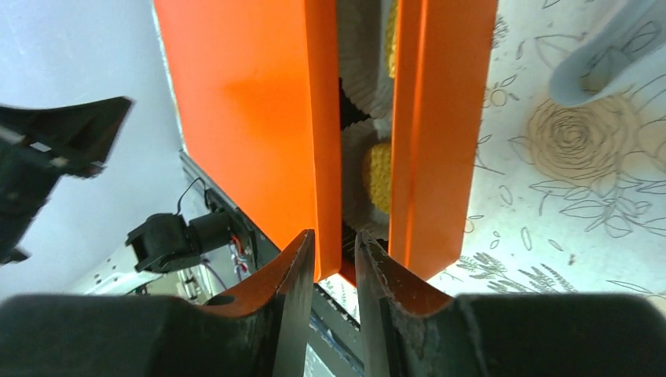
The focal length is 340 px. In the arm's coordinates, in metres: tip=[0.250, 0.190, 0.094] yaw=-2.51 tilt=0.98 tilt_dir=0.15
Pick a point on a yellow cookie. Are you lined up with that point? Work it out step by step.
Yellow cookie: pixel (378, 173)
Spot straight below the gripper: (388, 210)
Offset right in the picture ~ -0.044 m
Offset up in the picture ~ -0.006 m (measured in the arm's xy plane; from this camera angle, the point appears above the landing spot)
Picture right, in the arm's axes = (cos(yaw), sin(yaw)) = (cos(-2.51), sin(-2.51)) = (-0.807, -0.590)
Picture up, in the arm's axes = (-sin(yaw), cos(yaw)) = (0.590, -0.807)
Move = offset right * picture right + offset up * picture up = -0.044 * (-0.807, -0.590) + (-0.006) * (0.590, -0.807) = (0.032, 0.031) m
Target = tip + move = (0.250, 0.190) + (0.032, 0.031) = (0.282, 0.221) m
Length of the move = sqrt(0.032**2 + 0.031**2) = 0.045 m
Lined up (within 0.02 m)? 0.045 >= 0.02, so no
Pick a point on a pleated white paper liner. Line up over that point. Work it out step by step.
Pleated white paper liner: pixel (363, 71)
Spot straight below the gripper: (388, 210)
Offset right in the picture ~ -0.062 m
Offset up in the picture ~ 0.055 m
Picture right, in the arm's axes = (cos(yaw), sin(yaw)) = (cos(-2.51), sin(-2.51)) = (-0.807, -0.590)
Picture up, in the arm's axes = (-sin(yaw), cos(yaw)) = (0.590, -0.807)
Move = offset right * picture right + offset up * picture up = -0.062 * (-0.807, -0.590) + 0.055 * (0.590, -0.807) = (0.082, -0.008) m
Target = tip + move = (0.250, 0.190) + (0.082, -0.008) = (0.332, 0.182) m
Length of the move = sqrt(0.082**2 + (-0.008)**2) = 0.082 m
Already lined up (within 0.02 m)? 0.082 >= 0.02, so no
